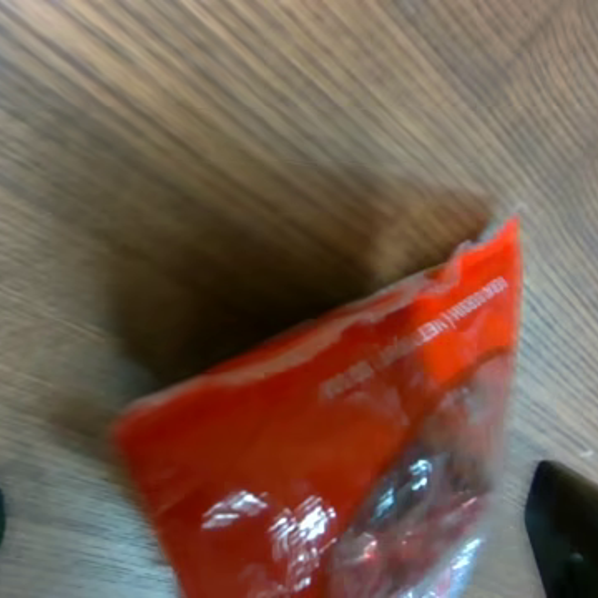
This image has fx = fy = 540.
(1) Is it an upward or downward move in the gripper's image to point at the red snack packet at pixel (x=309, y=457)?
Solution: up
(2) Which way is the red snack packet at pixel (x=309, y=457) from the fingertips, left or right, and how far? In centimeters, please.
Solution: right: 0.8 cm
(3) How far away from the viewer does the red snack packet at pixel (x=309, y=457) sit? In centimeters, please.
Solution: 8.5 cm
